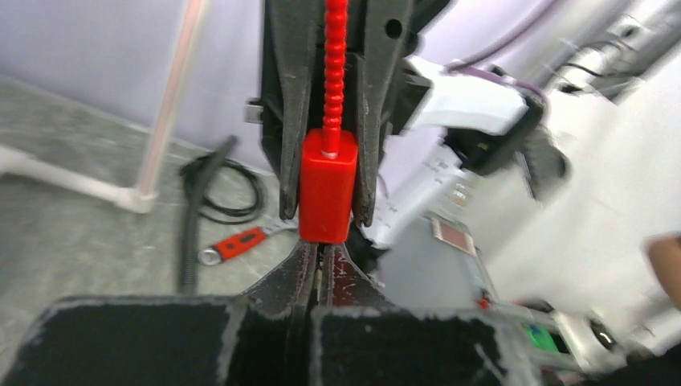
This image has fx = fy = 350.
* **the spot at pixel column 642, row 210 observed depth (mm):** 1516
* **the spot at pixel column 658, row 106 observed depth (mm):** 1125
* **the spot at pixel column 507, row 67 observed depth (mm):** 758
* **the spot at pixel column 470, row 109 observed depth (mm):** 378
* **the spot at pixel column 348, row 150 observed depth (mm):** 111
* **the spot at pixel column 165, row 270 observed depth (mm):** 516
